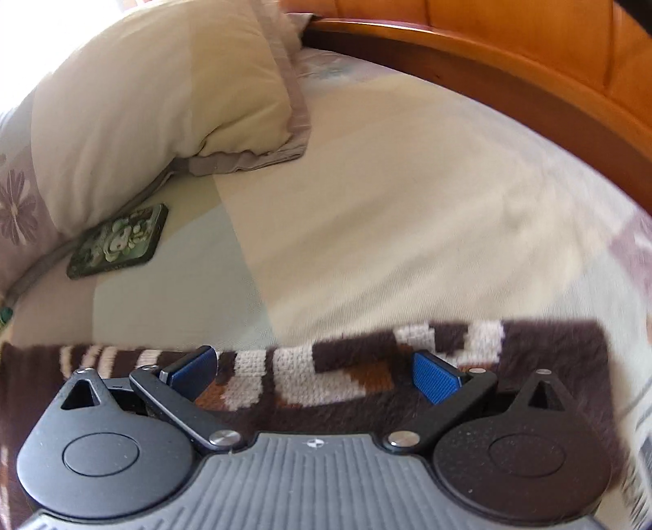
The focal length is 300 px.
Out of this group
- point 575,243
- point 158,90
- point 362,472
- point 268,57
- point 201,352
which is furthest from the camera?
point 268,57

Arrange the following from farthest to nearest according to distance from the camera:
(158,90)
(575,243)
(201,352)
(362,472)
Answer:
(158,90), (575,243), (201,352), (362,472)

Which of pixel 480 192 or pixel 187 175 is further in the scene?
pixel 187 175

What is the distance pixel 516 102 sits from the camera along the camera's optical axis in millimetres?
247

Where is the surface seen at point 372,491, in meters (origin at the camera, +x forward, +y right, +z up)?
(0.045, 0.010, -0.039)

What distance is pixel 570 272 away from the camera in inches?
5.61

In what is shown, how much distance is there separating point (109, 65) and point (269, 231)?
0.28m

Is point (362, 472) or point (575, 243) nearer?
point (362, 472)

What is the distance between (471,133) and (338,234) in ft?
0.57

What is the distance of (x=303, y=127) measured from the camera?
0.959 ft

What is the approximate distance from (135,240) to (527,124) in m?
0.45

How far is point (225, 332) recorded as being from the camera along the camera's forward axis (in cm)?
19.4

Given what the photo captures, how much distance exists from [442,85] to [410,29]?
9.7 cm

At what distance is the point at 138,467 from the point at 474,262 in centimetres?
18.8

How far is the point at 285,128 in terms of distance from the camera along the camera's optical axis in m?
0.28

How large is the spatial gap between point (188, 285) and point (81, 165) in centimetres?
21.1

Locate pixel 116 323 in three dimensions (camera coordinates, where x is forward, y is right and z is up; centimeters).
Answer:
(23.1, -18.1, -4.0)

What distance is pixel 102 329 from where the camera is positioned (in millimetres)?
232

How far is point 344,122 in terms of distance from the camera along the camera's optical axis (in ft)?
0.96

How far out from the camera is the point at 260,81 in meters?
0.26

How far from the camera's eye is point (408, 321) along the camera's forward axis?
16.2cm

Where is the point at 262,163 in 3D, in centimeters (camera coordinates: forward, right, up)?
(28.5, -5.3, 11.5)
